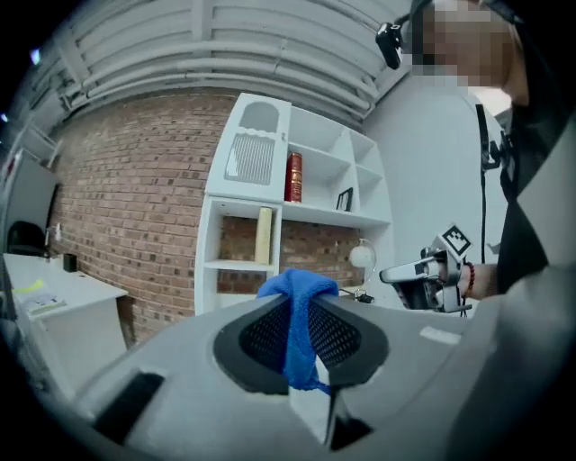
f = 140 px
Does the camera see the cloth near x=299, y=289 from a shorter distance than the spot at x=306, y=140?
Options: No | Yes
Yes
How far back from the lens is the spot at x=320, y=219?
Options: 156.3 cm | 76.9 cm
76.9 cm
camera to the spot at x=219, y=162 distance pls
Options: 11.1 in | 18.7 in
18.7 in
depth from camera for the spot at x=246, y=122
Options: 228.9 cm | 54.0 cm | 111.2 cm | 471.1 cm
54.0 cm
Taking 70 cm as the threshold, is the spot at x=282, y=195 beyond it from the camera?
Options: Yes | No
No
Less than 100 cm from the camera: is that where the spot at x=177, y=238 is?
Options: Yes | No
Yes
